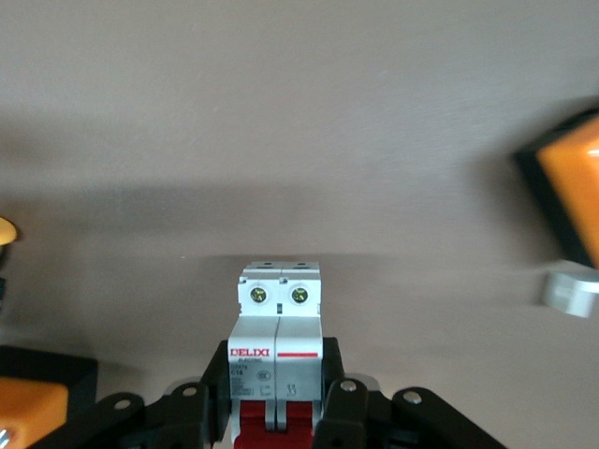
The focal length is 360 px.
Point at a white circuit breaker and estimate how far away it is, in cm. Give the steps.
Pixel: (275, 340)
Opposite edges: (228, 345), (322, 345)
Size in pixels = 322 - 228 = 94 px
True size ≈ 3.7 cm
Distance = focal length · true size / size in pixels = 360 · 3.7 / 94 = 14.2 cm
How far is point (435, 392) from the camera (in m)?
0.231
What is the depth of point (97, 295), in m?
0.229
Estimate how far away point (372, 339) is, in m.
0.227
